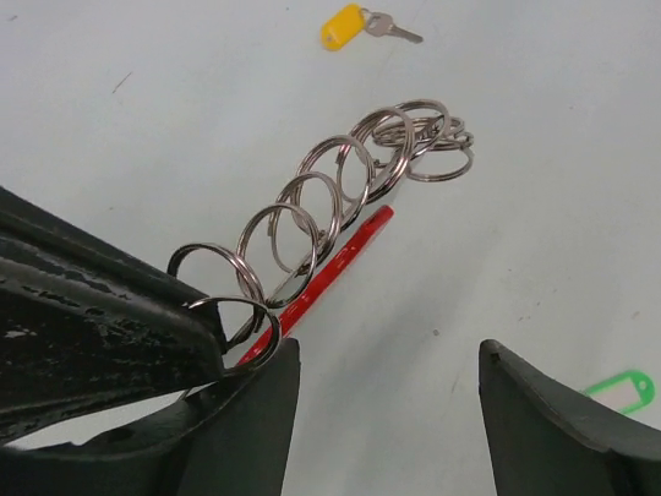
Test item: indicate whether the yellow key seen at x=349, y=21 is located left or right of the gripper. left
Along the line the hand is pointing, how far ahead of the fingertips does the yellow key seen at x=349, y=21 lie, in centimetres? 35
